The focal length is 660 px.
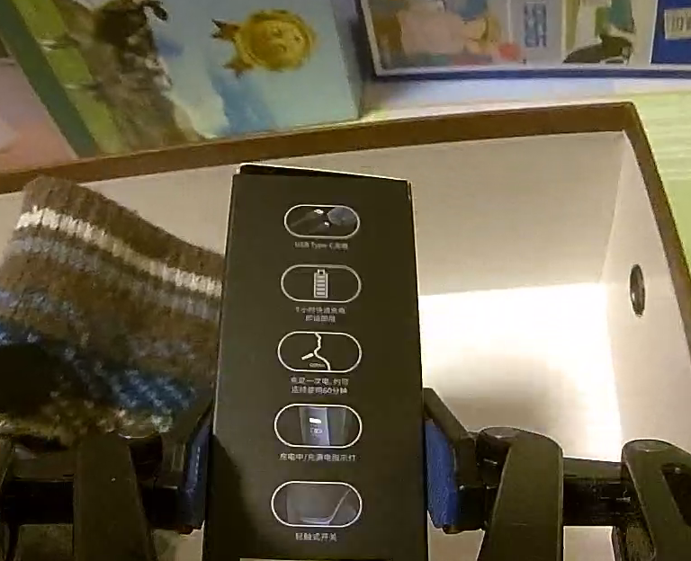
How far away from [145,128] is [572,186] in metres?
0.282

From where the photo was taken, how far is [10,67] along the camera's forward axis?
37.5 cm

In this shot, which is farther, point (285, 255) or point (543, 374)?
point (543, 374)

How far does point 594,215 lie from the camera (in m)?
0.278

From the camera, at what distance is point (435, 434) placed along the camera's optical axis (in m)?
0.112

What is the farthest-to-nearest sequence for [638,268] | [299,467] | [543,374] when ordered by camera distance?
[543,374]
[638,268]
[299,467]

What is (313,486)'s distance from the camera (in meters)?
0.109

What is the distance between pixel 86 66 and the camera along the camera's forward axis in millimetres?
376

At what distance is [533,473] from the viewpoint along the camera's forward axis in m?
0.084

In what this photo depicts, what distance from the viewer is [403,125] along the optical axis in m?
0.245

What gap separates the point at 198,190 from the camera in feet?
0.907

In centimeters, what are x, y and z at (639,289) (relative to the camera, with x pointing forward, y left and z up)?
(24.8, -11.6, -0.5)

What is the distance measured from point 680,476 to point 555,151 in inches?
7.42

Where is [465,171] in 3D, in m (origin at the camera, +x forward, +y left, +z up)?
(0.261, -0.048, 0.043)

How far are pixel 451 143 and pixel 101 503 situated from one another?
8.09 inches

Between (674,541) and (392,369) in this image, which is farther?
(392,369)

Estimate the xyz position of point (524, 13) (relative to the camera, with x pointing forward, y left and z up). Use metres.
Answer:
(0.381, -0.113, 0.163)

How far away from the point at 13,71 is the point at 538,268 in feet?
1.108

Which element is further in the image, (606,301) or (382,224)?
(606,301)

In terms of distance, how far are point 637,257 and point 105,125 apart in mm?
336

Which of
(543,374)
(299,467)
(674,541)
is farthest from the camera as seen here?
(543,374)

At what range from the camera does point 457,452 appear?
102 mm

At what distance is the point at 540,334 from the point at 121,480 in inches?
10.33
